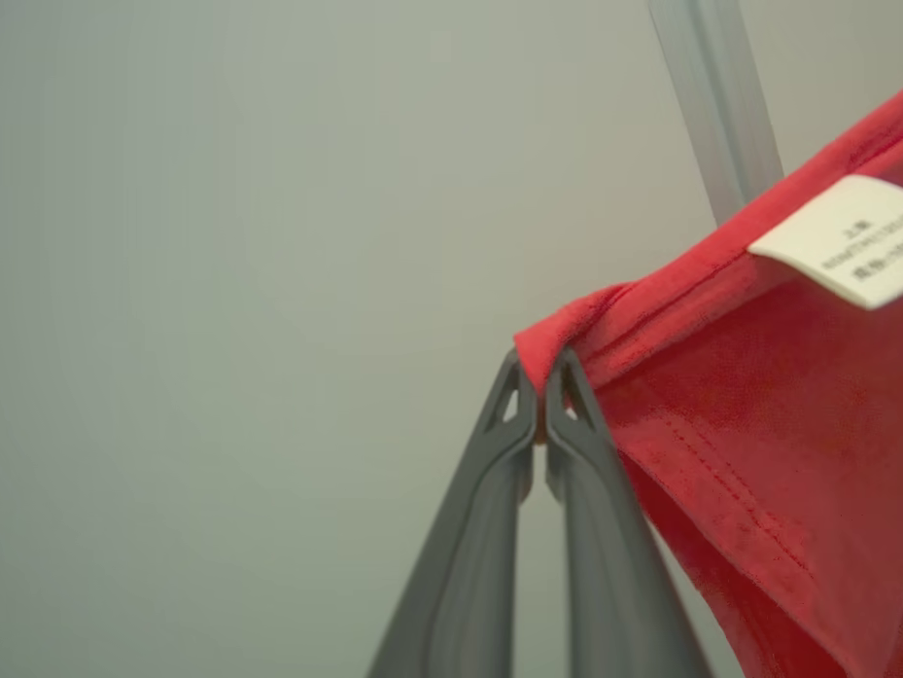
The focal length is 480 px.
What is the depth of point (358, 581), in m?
0.459
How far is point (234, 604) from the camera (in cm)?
45.6
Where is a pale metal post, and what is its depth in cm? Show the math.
Location: (713, 107)
Edges: (682, 112), (762, 89)
Size in pixels = sqrt((762 - 682)^2 + (112 - 89)^2) = 83 px
Physical size ≈ 7.6 cm
Depth = focal length * physical size / size in pixels = 480 * 7.6 / 83 = 44.0 cm
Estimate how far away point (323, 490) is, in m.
0.443
